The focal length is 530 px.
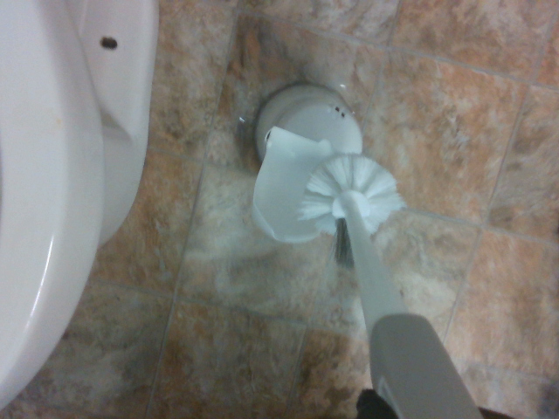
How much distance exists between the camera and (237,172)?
0.717 meters

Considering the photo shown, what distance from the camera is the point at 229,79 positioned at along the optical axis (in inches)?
27.26

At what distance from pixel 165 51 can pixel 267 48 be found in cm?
13.1

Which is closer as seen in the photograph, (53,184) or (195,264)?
(53,184)

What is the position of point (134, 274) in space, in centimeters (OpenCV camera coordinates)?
(-20.4, 9.9, 73.9)

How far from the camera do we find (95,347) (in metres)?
0.758

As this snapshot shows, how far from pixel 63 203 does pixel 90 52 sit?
0.391 m

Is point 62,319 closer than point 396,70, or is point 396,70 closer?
point 62,319

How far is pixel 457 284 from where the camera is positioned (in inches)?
29.90

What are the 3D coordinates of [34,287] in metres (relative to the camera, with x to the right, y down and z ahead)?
(-0.158, 0.054, 0.344)

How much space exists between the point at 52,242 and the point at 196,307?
43.2 cm

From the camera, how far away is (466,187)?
73.2cm

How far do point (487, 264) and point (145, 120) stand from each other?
511 millimetres

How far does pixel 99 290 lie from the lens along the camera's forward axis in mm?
742

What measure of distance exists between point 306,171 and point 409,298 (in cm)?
29.4

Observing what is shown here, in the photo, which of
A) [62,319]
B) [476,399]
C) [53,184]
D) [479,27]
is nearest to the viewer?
[53,184]

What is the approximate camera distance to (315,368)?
775 mm

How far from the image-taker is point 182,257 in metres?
0.736

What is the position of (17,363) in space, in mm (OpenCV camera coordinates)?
(-176, 107, 356)

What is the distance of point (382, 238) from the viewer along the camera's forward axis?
739 mm

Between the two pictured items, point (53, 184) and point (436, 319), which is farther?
point (436, 319)

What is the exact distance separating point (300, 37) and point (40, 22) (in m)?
0.419

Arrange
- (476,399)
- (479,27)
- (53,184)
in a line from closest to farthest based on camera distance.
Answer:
(53,184) < (479,27) < (476,399)
